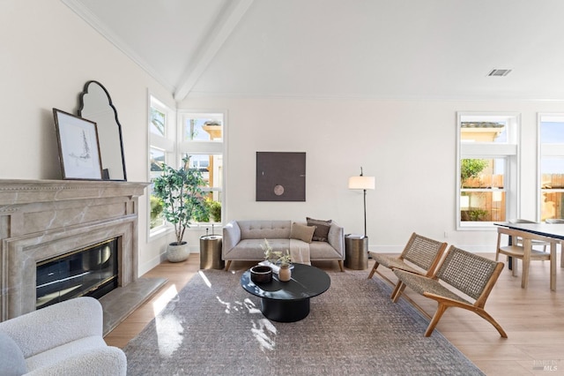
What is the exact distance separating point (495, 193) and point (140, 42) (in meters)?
6.81

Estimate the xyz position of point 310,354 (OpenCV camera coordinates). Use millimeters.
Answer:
(233, 1351, 1857)

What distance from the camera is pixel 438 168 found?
4.55 metres

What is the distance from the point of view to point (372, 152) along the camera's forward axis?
455 centimetres

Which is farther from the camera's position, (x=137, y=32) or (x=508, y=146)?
(x=508, y=146)

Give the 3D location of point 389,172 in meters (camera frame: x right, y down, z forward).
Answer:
(2.16, -0.31, 4.56)

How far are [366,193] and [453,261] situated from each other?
2.16 m

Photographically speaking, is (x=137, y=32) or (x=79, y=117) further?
(x=137, y=32)

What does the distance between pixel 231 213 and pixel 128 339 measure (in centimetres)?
263

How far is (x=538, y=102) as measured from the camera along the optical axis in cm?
449

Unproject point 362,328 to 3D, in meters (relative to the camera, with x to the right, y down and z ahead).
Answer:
(0.77, 1.35, 2.19)

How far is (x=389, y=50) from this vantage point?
3.57m

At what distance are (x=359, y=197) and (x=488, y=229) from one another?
2660 millimetres

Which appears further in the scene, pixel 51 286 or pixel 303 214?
pixel 303 214

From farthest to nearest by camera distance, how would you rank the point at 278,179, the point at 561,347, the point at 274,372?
the point at 278,179
the point at 561,347
the point at 274,372

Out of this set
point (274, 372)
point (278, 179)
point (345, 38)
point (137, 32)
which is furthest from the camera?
point (278, 179)

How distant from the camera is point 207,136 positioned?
15.2 feet

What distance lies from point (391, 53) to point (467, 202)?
337 centimetres

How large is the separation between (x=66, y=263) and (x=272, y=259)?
2.34 meters

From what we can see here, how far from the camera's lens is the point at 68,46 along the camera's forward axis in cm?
227

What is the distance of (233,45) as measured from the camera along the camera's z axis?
138 inches

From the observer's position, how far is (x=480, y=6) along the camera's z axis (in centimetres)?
290

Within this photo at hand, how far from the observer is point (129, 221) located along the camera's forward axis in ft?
9.71
